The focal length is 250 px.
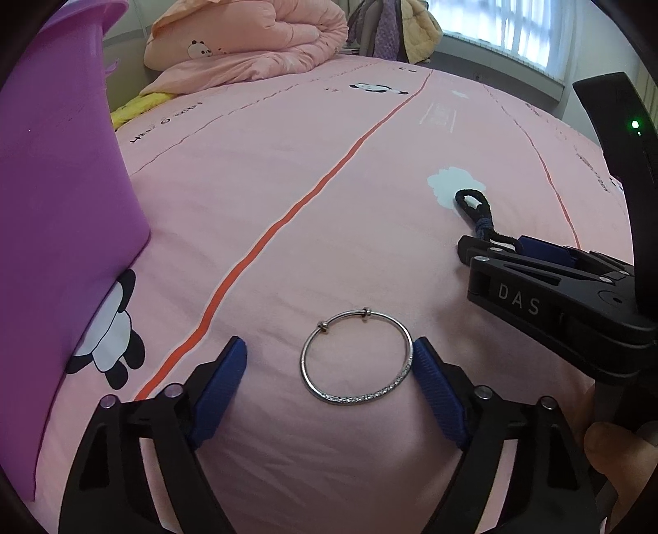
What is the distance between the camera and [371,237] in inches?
5.97

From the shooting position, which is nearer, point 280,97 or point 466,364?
point 466,364

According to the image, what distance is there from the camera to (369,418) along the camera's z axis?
0.090 metres

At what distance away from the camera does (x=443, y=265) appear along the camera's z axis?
0.455ft

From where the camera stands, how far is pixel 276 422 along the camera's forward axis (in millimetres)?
89

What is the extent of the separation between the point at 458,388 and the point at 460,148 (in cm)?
27.9

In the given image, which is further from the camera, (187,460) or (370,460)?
(370,460)

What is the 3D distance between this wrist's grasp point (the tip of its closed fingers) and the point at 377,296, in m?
0.034

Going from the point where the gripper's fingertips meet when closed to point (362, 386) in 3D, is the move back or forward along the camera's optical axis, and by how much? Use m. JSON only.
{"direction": "back", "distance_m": 0.032}

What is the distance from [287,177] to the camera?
0.638 feet

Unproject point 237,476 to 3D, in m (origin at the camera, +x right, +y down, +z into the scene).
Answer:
(-0.037, 0.082, 0.072)

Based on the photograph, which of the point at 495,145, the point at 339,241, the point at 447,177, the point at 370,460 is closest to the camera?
the point at 370,460

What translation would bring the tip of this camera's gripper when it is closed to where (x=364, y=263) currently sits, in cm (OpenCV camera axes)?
(2.0, -4.1, 0.9)

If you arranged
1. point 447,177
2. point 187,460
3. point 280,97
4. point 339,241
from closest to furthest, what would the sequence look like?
point 187,460
point 339,241
point 447,177
point 280,97

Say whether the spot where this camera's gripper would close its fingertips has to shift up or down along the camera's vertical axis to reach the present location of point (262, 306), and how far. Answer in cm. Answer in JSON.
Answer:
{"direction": "up", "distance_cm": 1.9}

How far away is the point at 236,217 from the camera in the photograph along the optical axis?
0.165 metres

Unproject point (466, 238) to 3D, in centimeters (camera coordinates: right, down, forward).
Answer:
(8.6, -2.3, 14.0)

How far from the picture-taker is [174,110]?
44.0cm

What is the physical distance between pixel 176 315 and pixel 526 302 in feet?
0.531

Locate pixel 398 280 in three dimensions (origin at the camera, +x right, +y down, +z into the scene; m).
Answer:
(0.037, 0.003, 0.132)

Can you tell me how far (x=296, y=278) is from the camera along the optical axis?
0.435ft

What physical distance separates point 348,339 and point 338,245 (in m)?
0.058

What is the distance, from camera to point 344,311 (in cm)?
12.1

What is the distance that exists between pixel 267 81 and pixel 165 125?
0.318 m

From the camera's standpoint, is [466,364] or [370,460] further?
[466,364]

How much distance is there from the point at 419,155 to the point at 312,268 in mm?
176
